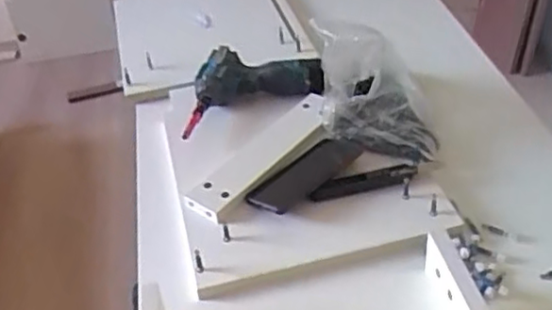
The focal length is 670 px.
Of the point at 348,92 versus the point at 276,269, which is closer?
the point at 276,269

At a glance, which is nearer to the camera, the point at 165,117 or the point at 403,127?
the point at 403,127

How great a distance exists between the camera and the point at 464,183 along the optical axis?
0.99 meters

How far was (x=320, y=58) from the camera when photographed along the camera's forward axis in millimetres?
1160

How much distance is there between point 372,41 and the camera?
1051 millimetres

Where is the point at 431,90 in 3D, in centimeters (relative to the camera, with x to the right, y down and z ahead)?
(25.5, -10.5, 110.0)

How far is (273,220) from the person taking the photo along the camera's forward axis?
89.8 centimetres

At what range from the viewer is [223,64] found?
1.15 metres

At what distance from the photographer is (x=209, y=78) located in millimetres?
1128

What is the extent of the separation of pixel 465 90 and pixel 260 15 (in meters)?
0.48

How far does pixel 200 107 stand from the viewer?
1064 mm

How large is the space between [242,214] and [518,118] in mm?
501

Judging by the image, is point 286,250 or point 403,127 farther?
point 403,127

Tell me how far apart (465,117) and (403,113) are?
0.12 m

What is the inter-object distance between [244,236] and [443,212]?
10.54 inches

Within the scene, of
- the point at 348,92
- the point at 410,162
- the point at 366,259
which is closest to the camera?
the point at 366,259

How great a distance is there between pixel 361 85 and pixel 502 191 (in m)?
0.28

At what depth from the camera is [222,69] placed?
44.69 inches

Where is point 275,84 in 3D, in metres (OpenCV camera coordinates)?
(-0.001, -0.121, 1.147)

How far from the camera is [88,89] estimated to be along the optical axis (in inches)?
111.57

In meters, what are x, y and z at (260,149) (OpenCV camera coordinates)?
(-0.025, -0.010, 1.111)

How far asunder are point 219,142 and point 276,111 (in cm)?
11.1

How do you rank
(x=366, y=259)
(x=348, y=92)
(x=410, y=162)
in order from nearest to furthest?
(x=366, y=259) < (x=410, y=162) < (x=348, y=92)
